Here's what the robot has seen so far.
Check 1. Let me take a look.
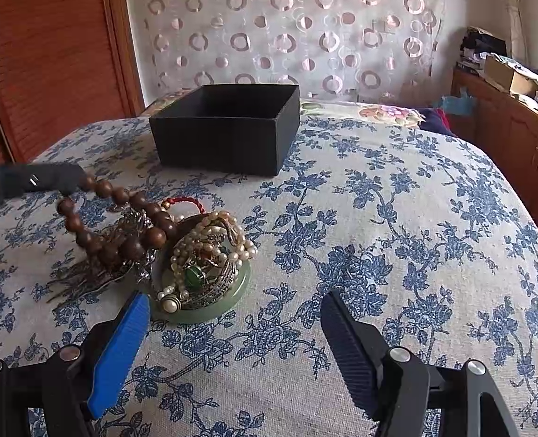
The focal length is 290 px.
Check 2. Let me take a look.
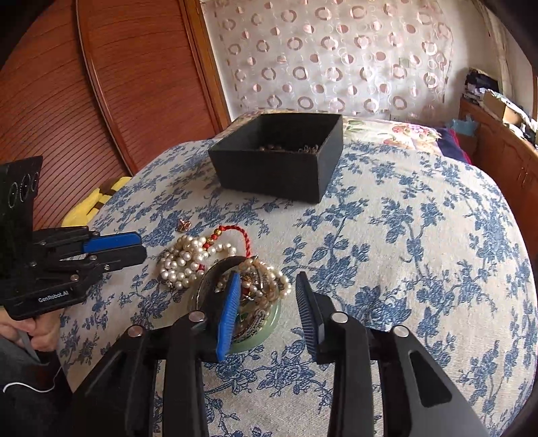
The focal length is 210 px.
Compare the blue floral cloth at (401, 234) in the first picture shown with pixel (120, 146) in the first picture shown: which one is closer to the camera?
The blue floral cloth at (401, 234) in the first picture shown
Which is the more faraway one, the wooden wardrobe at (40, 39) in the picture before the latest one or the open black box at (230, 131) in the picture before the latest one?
The wooden wardrobe
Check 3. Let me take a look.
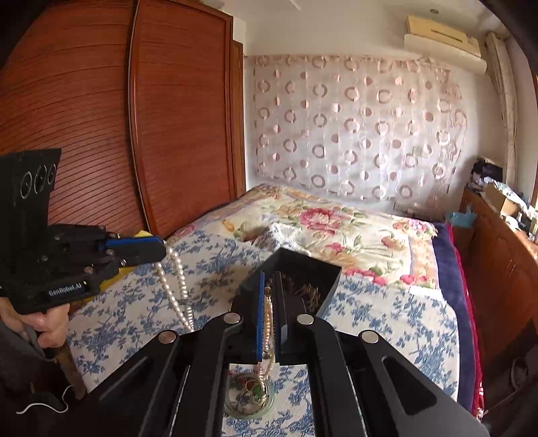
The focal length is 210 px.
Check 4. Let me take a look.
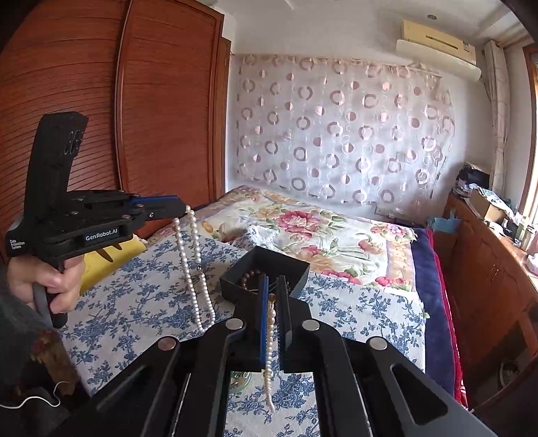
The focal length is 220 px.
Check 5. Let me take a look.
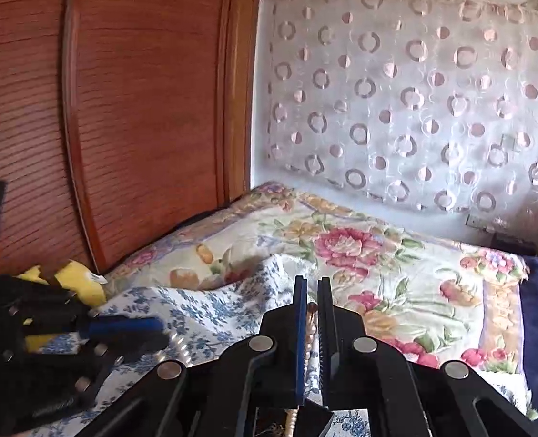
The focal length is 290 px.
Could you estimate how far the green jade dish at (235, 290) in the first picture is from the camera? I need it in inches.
6.2 inches
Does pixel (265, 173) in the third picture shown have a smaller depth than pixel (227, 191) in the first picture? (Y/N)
N
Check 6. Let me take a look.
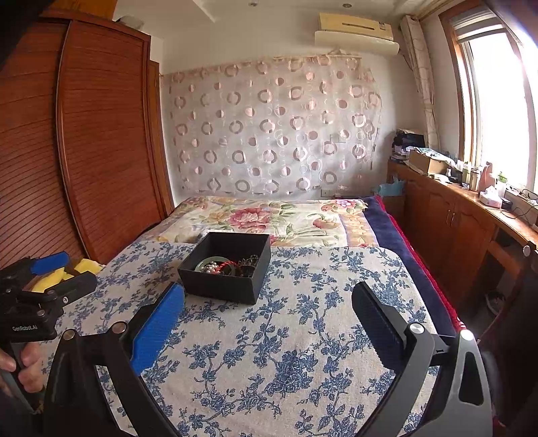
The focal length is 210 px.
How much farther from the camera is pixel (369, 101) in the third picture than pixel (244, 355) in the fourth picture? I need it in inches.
56.5 inches
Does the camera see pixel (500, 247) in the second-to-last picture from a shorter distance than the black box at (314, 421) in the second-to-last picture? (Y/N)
N
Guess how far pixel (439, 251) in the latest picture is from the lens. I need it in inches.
43.0 inches
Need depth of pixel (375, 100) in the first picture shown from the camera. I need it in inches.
75.3 inches
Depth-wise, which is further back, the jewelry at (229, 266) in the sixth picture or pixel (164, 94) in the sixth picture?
Pixel (164, 94) in the sixth picture
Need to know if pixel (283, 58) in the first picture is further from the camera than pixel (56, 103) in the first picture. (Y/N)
Y
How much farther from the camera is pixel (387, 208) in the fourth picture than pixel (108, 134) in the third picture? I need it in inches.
51.6 inches
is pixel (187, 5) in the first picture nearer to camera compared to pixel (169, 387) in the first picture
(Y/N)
N
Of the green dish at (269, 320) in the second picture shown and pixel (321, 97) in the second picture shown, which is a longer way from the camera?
Pixel (321, 97) in the second picture shown
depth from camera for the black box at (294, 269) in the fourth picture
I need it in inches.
17.1 inches
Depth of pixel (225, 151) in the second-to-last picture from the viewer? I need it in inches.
54.5 inches
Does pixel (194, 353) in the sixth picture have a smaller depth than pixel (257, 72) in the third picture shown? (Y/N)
Y
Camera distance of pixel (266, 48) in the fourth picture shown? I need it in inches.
70.1 inches
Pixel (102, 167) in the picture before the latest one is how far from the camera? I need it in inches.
33.9 inches
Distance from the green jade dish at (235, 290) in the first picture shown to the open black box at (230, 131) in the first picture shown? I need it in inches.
5.7 inches
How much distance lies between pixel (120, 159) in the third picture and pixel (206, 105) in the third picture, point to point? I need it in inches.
24.1 inches
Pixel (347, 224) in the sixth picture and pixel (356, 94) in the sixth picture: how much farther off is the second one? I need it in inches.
19.3 inches
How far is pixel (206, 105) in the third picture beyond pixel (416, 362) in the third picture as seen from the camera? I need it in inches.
33.5 inches
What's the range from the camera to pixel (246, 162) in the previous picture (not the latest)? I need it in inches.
95.0 inches
